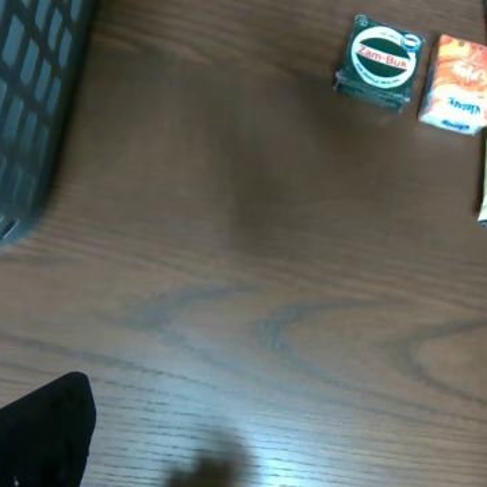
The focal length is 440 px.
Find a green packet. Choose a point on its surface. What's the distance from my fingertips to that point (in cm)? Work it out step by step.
Where the fingertips would meet: pixel (297, 400), depth ≈ 9.5 cm
Green packet: pixel (375, 76), depth ≈ 36.0 cm
Forward = object depth - fingertip depth = 36.0 - 9.5 = 26.5 cm
Right of the fingertips ≈ 6.1 cm
Down from the fingertips ≈ -17.2 cm
Distance = √(forward² + right² + down²) = √(26.5² + 6.1² + (-17.2)²) = 32.2 cm
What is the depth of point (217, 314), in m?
0.344
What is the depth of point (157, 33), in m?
0.369
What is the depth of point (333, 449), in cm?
34.1
